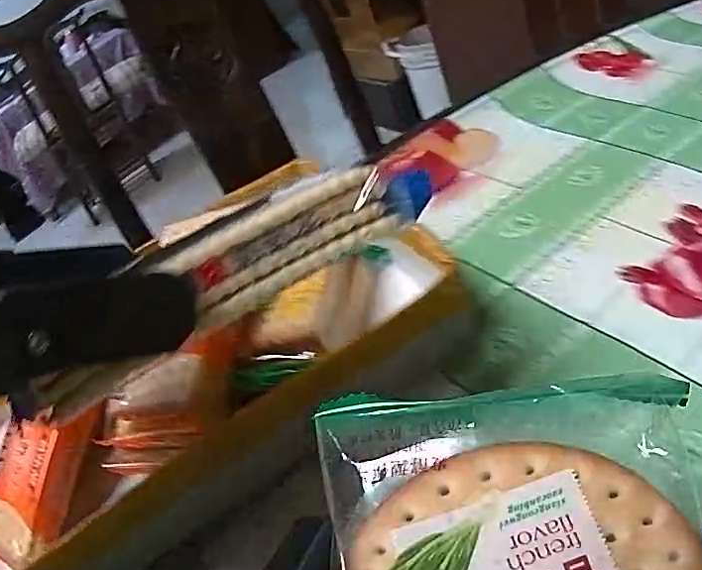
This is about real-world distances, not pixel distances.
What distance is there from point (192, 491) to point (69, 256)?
100mm

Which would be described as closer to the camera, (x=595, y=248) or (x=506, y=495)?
(x=506, y=495)

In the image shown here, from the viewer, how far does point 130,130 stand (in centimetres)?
309.8

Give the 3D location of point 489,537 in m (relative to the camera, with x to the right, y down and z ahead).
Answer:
(0.024, 0.046, 0.102)

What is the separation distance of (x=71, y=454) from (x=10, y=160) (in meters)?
3.222

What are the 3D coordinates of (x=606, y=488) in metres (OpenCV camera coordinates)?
(0.046, 0.037, 0.101)

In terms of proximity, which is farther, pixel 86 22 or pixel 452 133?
pixel 86 22

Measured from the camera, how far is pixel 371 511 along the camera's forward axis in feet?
0.377

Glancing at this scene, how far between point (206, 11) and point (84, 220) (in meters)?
2.562

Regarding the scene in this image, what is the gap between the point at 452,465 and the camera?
0.115 metres

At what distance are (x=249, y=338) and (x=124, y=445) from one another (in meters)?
0.072

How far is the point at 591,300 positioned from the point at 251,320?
0.151 metres

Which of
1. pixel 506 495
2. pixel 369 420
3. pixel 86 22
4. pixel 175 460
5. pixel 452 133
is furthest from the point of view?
pixel 86 22

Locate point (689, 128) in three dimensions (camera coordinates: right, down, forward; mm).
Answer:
(208, -107, 339)

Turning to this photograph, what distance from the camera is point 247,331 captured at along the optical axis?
259 millimetres

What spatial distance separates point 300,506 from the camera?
23.6 centimetres

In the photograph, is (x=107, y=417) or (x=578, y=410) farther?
(x=107, y=417)

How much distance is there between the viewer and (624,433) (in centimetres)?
11.6

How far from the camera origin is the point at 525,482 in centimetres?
10.7

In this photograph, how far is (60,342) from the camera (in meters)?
0.116

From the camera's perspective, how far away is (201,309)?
14.3cm

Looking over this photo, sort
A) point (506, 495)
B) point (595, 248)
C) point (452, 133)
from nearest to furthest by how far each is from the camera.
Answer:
1. point (506, 495)
2. point (595, 248)
3. point (452, 133)
